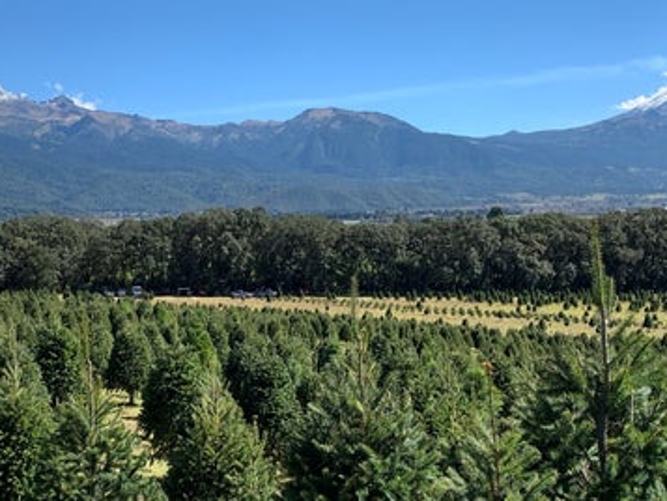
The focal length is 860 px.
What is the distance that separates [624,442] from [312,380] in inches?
690

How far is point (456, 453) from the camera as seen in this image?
1273cm

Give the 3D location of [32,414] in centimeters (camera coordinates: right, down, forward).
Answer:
(-537, 293, 1483)

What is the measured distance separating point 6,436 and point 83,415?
3.15 metres

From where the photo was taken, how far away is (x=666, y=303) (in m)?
83.1

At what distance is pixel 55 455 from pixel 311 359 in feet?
78.6

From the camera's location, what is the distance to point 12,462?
14544 mm

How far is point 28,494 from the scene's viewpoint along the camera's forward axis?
13883 mm

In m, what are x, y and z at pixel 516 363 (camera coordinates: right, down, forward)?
(7.67, 4.81, 37.80)

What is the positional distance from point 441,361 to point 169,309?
82.8ft

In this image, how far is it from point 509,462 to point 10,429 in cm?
858

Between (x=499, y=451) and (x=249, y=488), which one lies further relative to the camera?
(x=249, y=488)

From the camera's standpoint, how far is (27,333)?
37682 mm

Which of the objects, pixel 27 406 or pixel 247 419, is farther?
pixel 247 419

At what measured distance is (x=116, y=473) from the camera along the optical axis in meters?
12.4

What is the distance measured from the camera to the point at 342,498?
41.0 ft

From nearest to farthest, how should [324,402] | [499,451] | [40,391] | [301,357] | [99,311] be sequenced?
[499,451] → [324,402] → [40,391] → [301,357] → [99,311]

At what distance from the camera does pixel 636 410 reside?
39.6 ft

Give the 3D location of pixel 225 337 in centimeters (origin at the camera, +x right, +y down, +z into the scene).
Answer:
(-537, 430, 4216)

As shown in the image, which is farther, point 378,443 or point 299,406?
point 299,406

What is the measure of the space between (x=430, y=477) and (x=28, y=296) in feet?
182

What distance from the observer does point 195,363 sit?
25.8 metres

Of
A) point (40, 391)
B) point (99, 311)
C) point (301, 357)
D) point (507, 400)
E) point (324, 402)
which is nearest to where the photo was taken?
point (324, 402)
